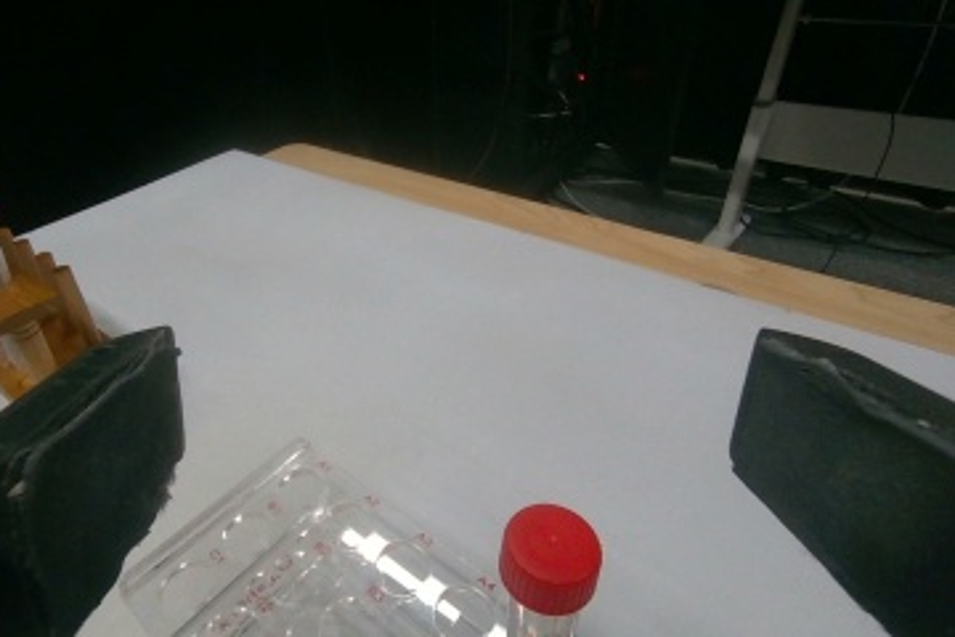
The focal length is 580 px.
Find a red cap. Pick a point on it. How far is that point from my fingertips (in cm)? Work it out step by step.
Where the fingertips would meet: pixel (442, 351), depth ~ 11.2 cm
Red cap: pixel (553, 545), depth ~ 12.2 cm
Ahead = object depth - fingertip depth = 12.2 - 11.2 = 1.0 cm
Right of the fingertips ~ 2.4 cm
Down from the fingertips ~ 4.2 cm
Total distance = sqrt(ahead**2 + right**2 + down**2) = sqrt(1.0**2 + 2.4**2 + 4.2**2) = 4.9 cm
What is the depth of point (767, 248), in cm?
159.0
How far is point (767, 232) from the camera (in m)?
1.658
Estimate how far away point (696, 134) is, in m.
1.975
